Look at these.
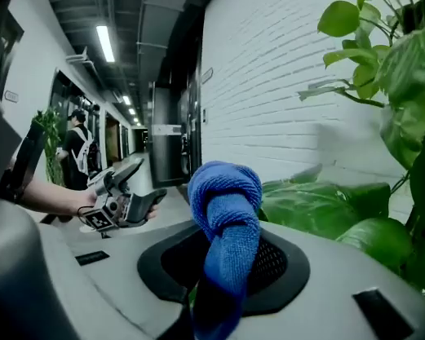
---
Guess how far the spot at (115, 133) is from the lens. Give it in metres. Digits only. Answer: 4.05
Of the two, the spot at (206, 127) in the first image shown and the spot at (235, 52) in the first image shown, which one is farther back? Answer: spot at (206, 127) in the first image shown
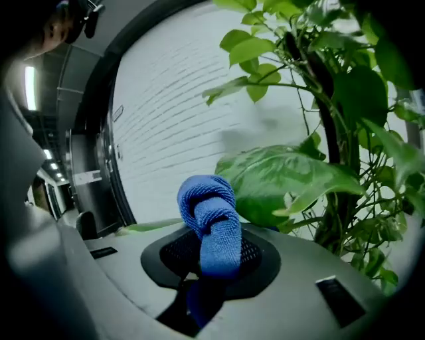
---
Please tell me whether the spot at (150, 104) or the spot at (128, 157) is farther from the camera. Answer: spot at (128, 157)
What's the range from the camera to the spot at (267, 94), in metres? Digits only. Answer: 0.44
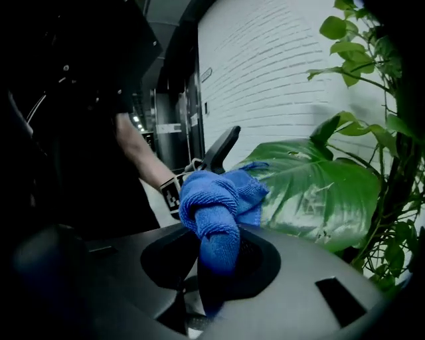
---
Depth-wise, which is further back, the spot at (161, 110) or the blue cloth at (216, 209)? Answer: spot at (161, 110)
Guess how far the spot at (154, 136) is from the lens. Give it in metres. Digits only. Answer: 2.50
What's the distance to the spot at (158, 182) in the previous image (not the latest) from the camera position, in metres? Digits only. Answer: 0.76
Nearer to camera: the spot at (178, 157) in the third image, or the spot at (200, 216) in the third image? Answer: spot at (200, 216) in the third image
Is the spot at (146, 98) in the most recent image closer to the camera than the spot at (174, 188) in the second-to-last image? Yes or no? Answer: No.
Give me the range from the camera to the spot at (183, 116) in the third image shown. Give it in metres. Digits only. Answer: 2.71
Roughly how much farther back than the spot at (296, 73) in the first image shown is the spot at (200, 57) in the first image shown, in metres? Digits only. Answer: 0.85
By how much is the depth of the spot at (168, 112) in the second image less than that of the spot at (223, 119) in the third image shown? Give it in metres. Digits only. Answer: 0.39
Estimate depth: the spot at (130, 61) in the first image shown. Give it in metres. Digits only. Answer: 2.14
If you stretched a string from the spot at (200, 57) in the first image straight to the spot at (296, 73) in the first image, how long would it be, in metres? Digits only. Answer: 1.47
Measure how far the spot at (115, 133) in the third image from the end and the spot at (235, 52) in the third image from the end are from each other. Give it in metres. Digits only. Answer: 5.15
